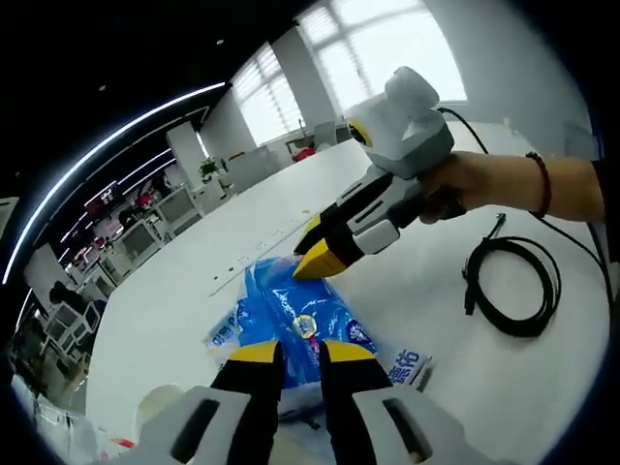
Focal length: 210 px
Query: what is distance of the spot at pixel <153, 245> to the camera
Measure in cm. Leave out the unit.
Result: 182.3
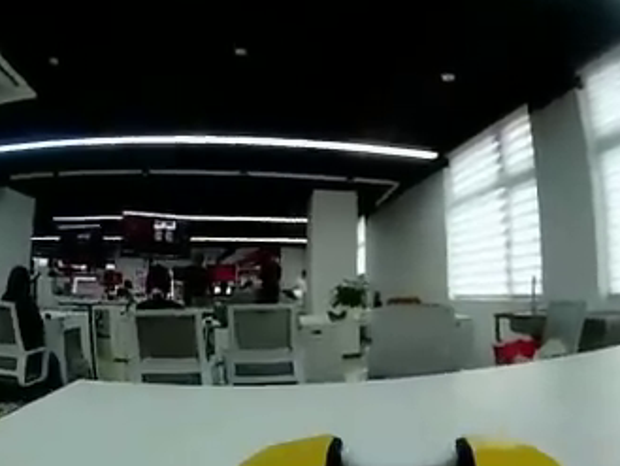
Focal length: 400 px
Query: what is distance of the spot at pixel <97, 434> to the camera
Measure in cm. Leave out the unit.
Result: 56.9
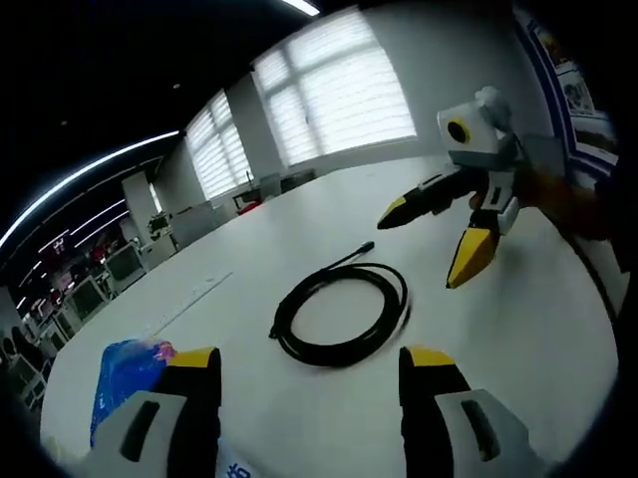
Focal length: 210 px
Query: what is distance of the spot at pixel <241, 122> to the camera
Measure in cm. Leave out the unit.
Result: 266.4
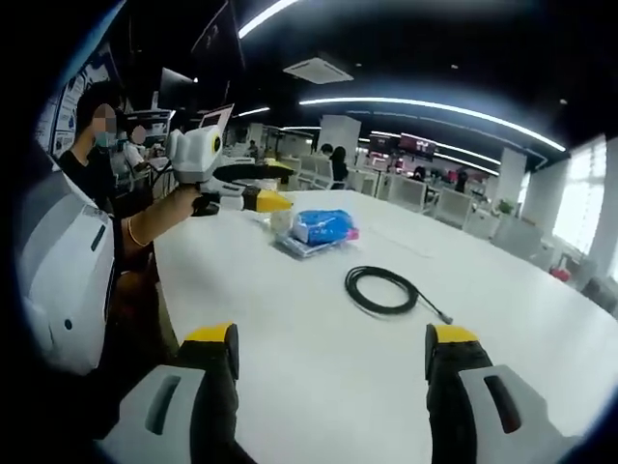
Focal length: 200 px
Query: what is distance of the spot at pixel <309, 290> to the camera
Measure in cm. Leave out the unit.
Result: 32.5
